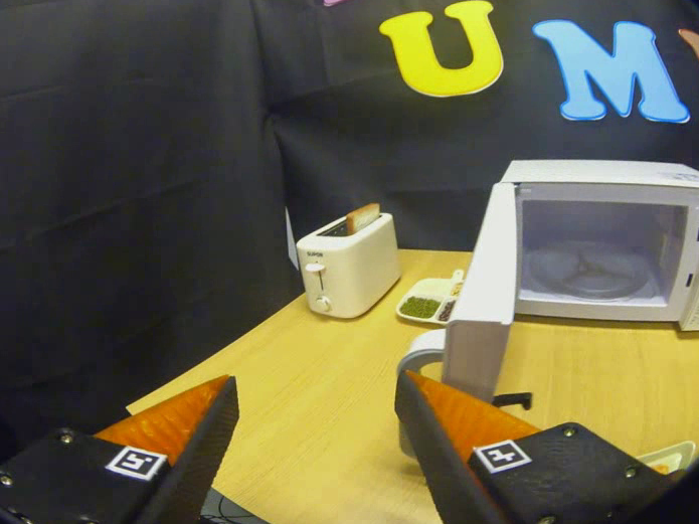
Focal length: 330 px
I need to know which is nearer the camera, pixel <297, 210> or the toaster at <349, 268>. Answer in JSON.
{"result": "toaster at <349, 268>"}

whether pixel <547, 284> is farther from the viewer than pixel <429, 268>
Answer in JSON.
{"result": false}

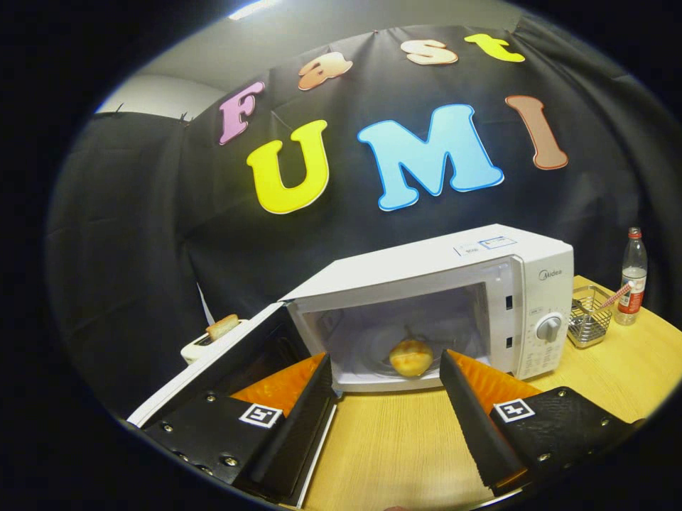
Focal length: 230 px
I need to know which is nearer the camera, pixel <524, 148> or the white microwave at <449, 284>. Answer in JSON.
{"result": "white microwave at <449, 284>"}

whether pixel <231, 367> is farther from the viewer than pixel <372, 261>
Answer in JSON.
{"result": false}

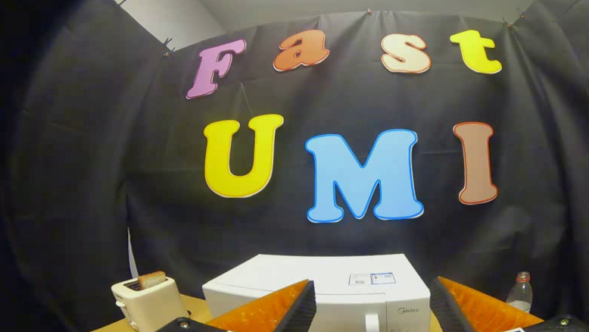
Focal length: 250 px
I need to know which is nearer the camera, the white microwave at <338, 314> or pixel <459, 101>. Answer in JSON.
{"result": "white microwave at <338, 314>"}

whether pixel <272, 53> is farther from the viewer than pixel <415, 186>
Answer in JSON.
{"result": true}

